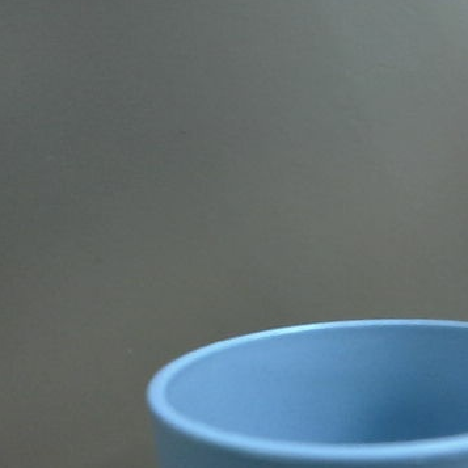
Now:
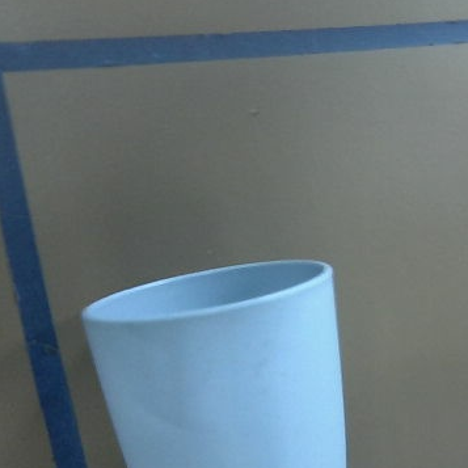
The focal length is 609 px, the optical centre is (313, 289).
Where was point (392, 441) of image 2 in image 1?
hidden
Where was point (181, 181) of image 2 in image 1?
[7, 103]
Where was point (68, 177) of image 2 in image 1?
out of view
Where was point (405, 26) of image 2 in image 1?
out of view
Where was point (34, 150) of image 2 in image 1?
out of view
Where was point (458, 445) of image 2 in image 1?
hidden
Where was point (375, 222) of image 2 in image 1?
[259, 106]
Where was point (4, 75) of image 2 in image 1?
out of view
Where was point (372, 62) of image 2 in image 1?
out of view
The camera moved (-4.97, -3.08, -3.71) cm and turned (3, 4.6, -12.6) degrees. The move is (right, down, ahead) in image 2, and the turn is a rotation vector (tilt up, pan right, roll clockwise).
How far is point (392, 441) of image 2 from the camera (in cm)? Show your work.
Same point in image 1: hidden, so can't triangulate
Depth ≈ 26.3 cm
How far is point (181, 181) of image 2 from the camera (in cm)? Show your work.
Same point in image 1: (7, 103)
Lens distortion: small
With the camera's turn undone = (7, 103) rotated by (-3, -4.6, 12.6) degrees = (-4, 61)
Shift in x = -4 - 181 = -185 px
Pixels from centre = -4 - 313 = -317 px
Depth = (focal length * move right - pixels from centre * move ahead) / shift = (609 * (-4.97) - (-317) * (-3.71)) / (-185) = (-3026.73 - 1176.07) / (-185) = -4202.8 / (-185) = 22.7 cm
